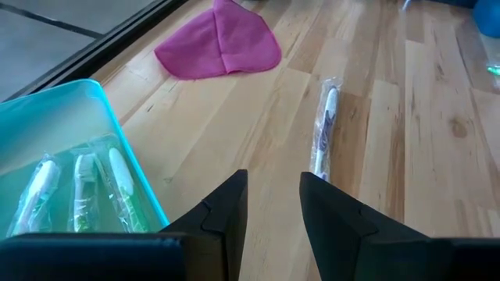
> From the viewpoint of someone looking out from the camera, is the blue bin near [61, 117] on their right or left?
left
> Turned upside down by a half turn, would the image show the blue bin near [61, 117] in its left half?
no
